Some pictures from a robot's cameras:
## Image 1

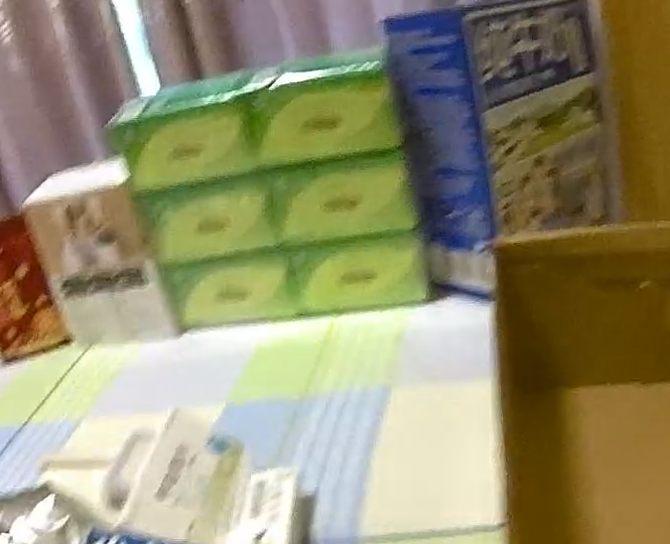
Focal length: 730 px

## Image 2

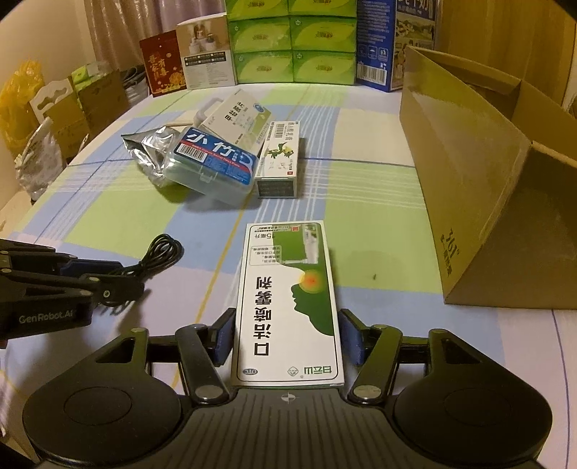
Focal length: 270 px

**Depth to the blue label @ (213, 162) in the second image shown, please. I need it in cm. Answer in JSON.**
{"estimate_cm": 22.3}

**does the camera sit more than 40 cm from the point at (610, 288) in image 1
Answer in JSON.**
{"estimate": true}

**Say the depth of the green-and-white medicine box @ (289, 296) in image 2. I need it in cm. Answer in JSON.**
{"estimate_cm": 13.4}

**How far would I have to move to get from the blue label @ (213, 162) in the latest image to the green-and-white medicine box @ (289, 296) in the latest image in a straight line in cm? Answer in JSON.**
{"estimate_cm": 14.8}

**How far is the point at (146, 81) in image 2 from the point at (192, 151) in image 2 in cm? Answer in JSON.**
{"estimate_cm": 151.3}

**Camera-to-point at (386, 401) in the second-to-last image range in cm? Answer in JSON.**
{"estimate_cm": 58.7}

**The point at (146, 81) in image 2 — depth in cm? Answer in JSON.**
{"estimate_cm": 119.4}

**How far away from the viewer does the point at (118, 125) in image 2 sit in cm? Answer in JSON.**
{"estimate_cm": 46.3}

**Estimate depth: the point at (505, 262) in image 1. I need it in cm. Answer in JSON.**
{"estimate_cm": 51.2}

